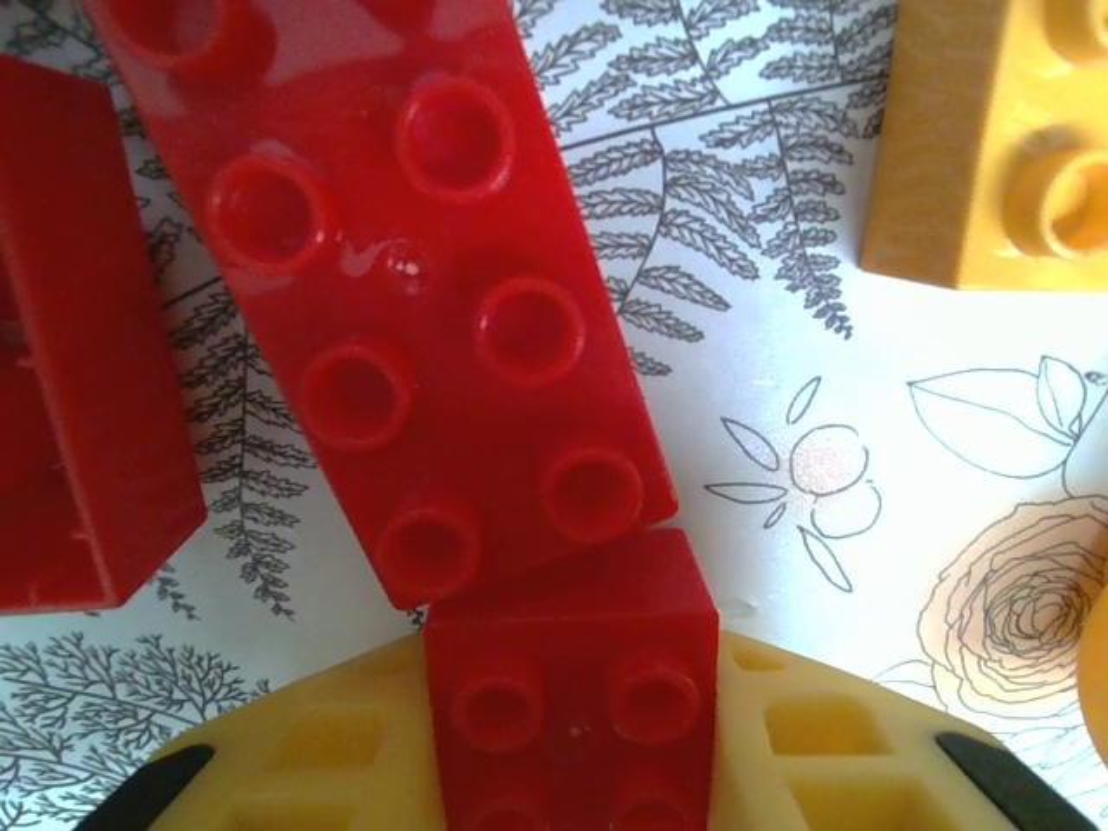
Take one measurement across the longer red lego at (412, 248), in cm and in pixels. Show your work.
True size ≈ 3.1 cm
Endpoints: (239, 308), (571, 194)
Size in pixels = √((571 − 239)² + (308 − 194)²) = 351 px
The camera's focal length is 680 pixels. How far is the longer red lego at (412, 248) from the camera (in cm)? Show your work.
Depth = focal length × true size / size in pixels = 680 × 3.1 / 351 = 6.0 cm
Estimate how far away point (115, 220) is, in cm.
6.8
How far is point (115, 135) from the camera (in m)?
0.069
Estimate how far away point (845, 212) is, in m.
0.079
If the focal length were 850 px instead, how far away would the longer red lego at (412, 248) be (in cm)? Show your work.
Depth = focal length × true size / size in pixels = 850 × 3.1 / 351 = 7.5 cm
